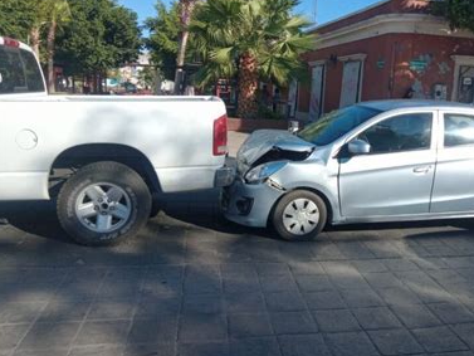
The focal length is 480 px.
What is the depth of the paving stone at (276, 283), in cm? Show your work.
Endpoints: (261, 283), (296, 283)
True span ≈ 30.5 cm
Apparent span = 296 - 261 = 35 px
Depth = focal length · true span / apparent span = 480 · 30.5 / 35 = 418.3 cm
